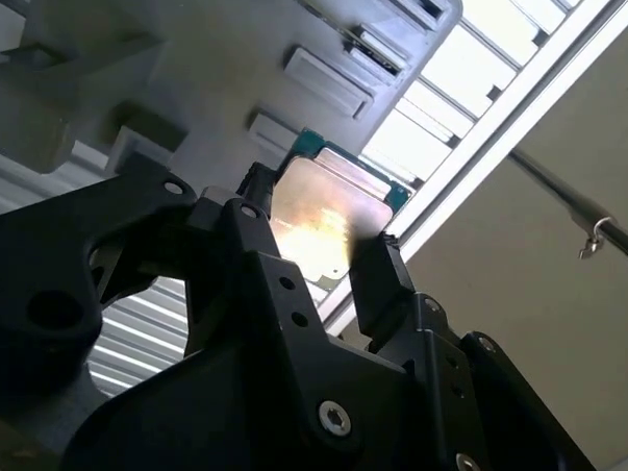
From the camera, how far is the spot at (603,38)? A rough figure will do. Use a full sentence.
Along the camera's viewing axis, the spot at (603,38) is 26 cm out.

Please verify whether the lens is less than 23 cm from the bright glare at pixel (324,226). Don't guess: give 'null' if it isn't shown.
Yes.

